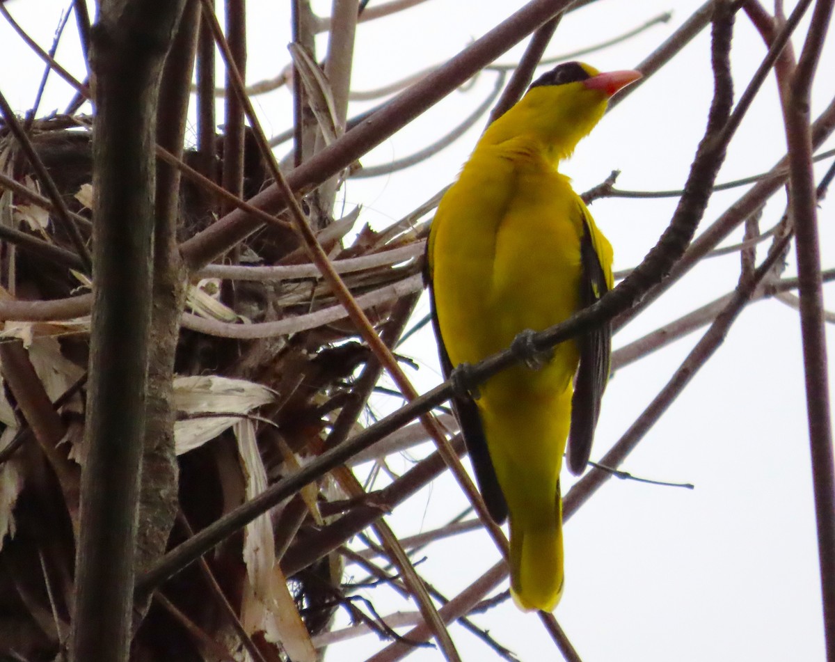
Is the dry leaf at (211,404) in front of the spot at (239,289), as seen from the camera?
Yes.
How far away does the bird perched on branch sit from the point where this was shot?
66.4 cm.
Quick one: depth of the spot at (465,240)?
67.5 cm.
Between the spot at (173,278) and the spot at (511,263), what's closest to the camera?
The spot at (173,278).
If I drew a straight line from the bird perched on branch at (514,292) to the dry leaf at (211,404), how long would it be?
15.3 cm.
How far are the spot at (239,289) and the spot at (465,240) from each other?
11.3 cm.
